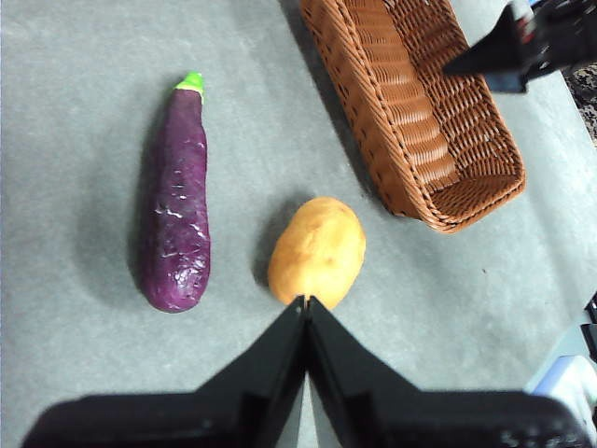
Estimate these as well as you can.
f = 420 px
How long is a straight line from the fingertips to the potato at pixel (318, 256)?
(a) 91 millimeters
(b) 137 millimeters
b
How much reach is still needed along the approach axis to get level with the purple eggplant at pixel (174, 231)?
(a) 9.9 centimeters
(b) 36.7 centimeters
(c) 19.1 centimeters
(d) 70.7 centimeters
a
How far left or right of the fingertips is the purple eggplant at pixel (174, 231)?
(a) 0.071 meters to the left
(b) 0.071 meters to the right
a
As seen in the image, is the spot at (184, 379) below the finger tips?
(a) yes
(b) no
a
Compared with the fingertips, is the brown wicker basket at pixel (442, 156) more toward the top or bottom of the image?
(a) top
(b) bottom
a
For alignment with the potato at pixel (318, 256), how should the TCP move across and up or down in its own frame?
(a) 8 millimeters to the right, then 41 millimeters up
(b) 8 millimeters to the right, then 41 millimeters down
b
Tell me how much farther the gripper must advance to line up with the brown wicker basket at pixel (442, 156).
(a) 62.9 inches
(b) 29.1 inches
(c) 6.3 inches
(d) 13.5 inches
d
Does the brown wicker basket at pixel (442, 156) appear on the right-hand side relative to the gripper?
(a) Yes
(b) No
a
